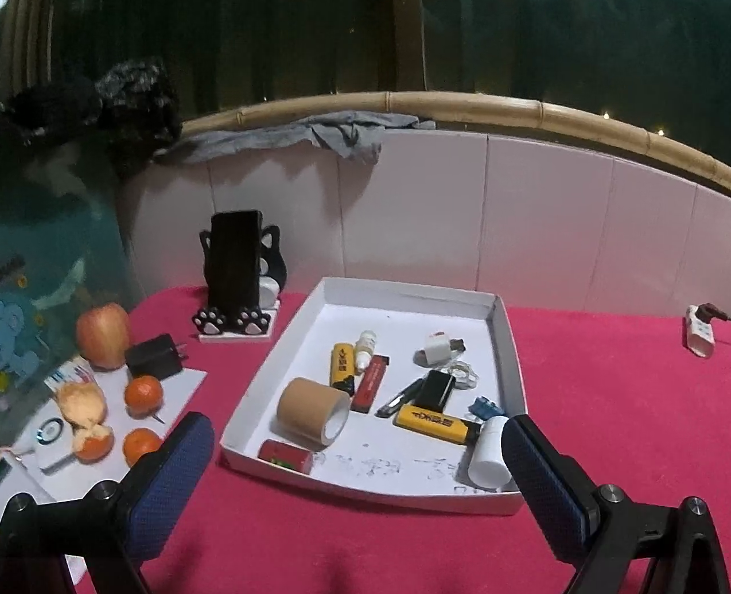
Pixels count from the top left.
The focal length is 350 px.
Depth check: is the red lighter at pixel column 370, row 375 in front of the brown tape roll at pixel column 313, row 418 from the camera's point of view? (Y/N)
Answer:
N
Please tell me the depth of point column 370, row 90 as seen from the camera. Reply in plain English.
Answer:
Point column 370, row 90 has a depth from the camera of 53.3 cm.
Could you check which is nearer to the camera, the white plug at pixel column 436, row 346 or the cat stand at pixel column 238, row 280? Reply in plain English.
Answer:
In the depth comparison of the white plug at pixel column 436, row 346 and the cat stand at pixel column 238, row 280, the closer one is the white plug.
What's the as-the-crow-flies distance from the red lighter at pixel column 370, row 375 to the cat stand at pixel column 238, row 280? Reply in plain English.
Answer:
The real-world distance between the red lighter at pixel column 370, row 375 and the cat stand at pixel column 238, row 280 is approximately 21.6 cm.
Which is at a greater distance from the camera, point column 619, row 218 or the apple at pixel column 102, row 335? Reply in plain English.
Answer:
Measured from the camera, the farther of point column 619, row 218 and the apple at pixel column 102, row 335 is point column 619, row 218.
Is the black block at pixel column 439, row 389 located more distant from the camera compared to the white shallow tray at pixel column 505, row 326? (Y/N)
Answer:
N
